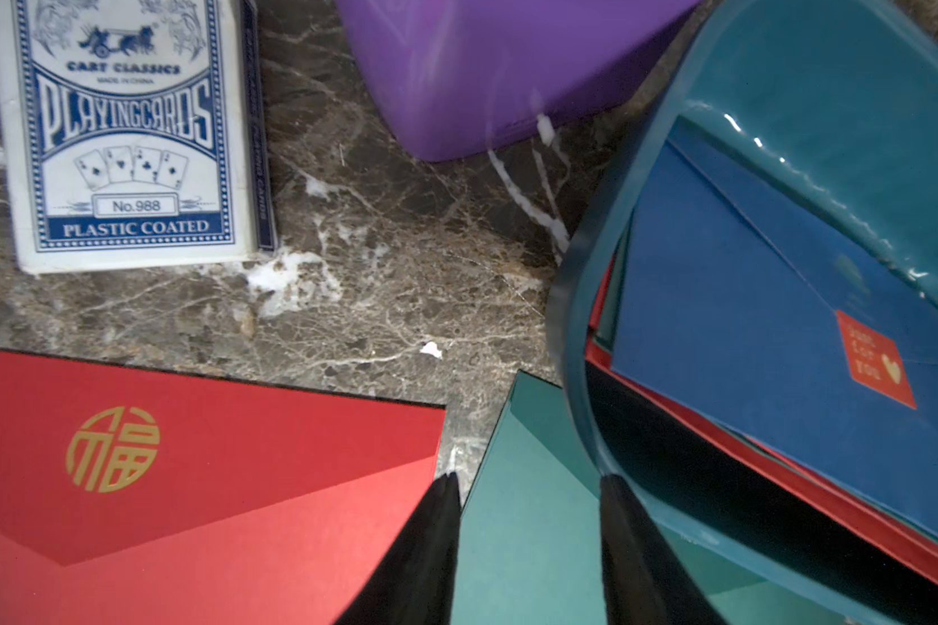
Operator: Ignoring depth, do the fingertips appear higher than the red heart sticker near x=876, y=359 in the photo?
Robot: No
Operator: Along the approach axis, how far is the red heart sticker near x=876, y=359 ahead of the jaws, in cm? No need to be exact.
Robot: 5cm
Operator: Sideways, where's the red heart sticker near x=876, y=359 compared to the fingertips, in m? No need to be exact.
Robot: Right 0.13m
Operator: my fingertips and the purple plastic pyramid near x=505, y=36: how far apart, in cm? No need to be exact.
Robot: 10cm
